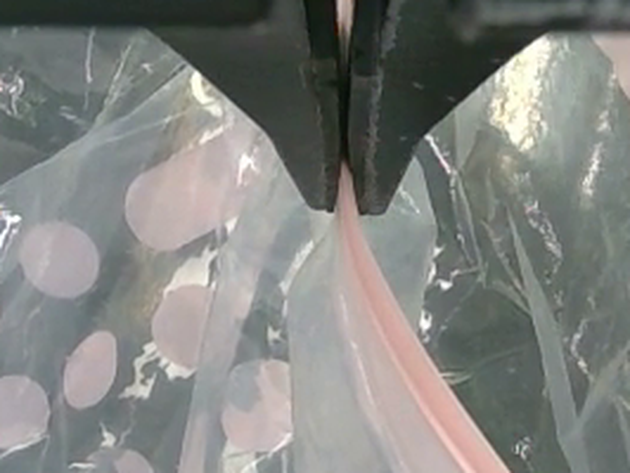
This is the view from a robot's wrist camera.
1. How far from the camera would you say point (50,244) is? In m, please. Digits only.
0.319
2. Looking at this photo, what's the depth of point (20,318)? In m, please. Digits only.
0.315
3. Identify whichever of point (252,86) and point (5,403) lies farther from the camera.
point (5,403)
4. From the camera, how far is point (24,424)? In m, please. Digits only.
0.307
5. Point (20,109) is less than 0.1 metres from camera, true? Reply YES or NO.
NO
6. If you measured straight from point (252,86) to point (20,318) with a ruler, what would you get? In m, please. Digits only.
0.242
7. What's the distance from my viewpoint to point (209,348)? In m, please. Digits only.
0.303
